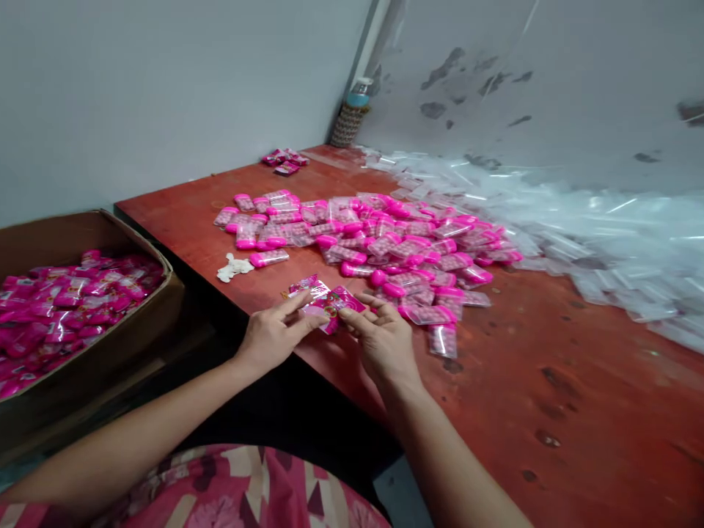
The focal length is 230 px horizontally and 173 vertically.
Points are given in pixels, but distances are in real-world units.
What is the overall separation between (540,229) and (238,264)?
0.703 m

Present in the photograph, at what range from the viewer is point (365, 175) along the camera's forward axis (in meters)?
0.776

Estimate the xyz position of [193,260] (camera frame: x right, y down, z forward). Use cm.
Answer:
(-28.5, -0.8, 35.6)

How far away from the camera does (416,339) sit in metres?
0.399

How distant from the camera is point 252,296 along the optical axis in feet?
1.139

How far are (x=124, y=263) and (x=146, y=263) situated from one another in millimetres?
53

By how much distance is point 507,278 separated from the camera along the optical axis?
58.9cm

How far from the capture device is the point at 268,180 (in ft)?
2.004

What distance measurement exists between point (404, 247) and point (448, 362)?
0.244 metres

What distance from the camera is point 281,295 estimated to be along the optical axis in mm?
368

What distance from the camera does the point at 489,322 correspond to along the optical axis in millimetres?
482

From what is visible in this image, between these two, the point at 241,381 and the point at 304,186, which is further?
the point at 304,186

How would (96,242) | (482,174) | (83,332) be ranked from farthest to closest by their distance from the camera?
(482,174) > (96,242) > (83,332)

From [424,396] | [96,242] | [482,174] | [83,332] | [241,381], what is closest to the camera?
[241,381]

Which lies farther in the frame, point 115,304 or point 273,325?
point 115,304

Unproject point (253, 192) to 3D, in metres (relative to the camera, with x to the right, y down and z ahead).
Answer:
(-0.255, -0.252, 0.554)

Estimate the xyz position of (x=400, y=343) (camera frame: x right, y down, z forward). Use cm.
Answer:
(4.6, 11.3, 27.4)

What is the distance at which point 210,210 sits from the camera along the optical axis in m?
0.459

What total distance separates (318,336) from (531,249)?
556 millimetres

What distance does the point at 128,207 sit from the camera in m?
0.388

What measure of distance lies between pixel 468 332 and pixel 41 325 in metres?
0.750

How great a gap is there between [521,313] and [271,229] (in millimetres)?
504

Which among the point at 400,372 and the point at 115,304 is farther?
the point at 115,304
